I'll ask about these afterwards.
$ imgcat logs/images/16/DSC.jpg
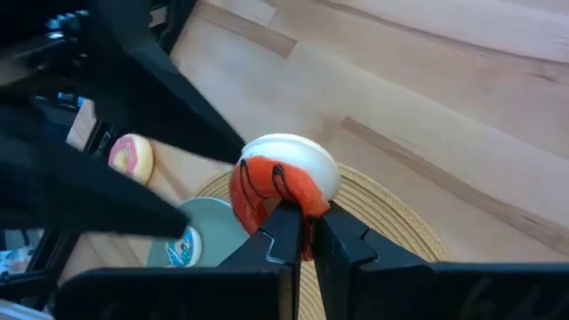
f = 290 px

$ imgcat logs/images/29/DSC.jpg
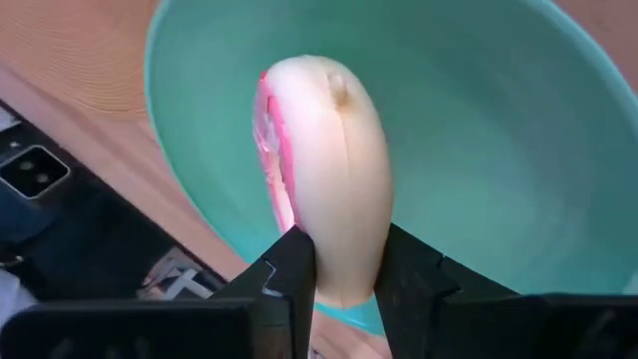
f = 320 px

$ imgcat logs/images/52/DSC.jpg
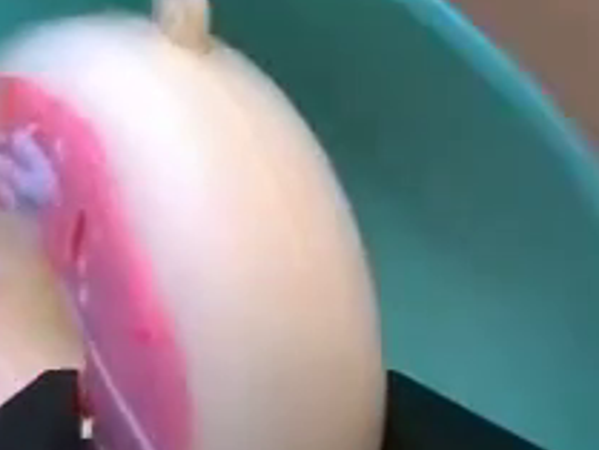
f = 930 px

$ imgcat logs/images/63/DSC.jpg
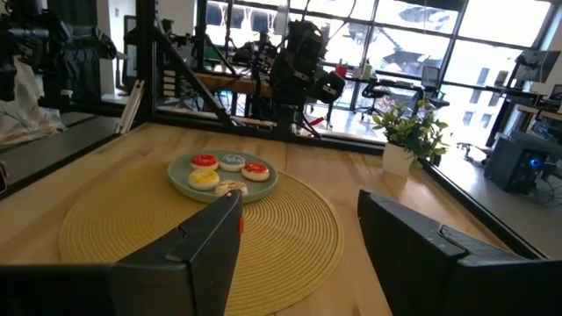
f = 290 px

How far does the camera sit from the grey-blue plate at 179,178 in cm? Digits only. 46.3
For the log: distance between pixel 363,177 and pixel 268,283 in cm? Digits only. 37.6
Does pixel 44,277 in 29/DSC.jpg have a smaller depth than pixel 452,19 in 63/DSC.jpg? yes
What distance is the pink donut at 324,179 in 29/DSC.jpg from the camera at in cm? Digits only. 7.7
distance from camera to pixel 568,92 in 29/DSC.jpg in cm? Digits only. 8.6
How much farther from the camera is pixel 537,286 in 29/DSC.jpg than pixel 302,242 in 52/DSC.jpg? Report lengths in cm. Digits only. 4.0
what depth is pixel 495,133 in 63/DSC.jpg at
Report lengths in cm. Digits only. 374.9
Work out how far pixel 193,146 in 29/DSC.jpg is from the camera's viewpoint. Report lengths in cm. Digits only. 16.7
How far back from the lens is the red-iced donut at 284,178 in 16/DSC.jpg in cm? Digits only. 9.2
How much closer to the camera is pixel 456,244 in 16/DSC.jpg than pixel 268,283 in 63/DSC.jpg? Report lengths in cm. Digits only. 9.0
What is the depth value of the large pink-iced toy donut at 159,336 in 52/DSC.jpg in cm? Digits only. 8.7
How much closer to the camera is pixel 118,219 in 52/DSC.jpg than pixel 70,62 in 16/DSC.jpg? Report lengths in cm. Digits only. 2.5
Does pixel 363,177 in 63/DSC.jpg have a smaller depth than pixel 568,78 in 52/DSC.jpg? no
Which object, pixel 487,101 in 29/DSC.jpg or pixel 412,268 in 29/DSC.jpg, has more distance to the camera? pixel 487,101 in 29/DSC.jpg
